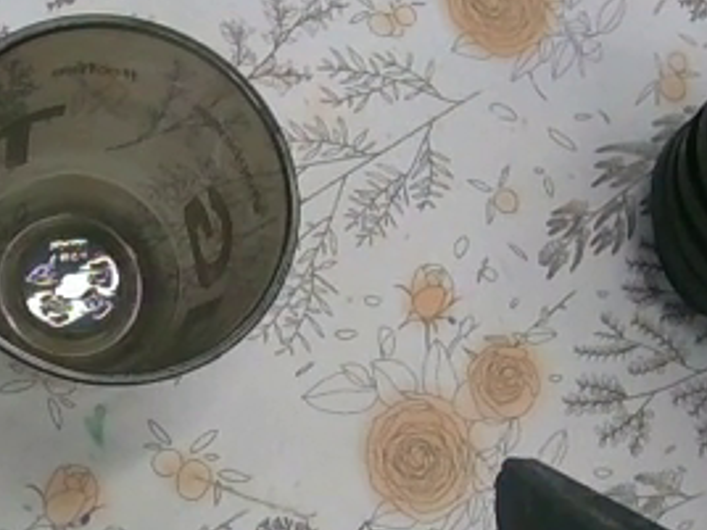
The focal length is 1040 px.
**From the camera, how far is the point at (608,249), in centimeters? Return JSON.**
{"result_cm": 39.5}

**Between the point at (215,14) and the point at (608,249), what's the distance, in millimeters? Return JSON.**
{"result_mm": 164}

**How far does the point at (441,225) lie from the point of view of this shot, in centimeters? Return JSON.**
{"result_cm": 37.2}

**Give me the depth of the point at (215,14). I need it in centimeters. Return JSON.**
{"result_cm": 36.0}

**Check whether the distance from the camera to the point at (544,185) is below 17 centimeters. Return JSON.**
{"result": false}

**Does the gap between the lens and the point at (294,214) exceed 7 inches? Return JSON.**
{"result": true}

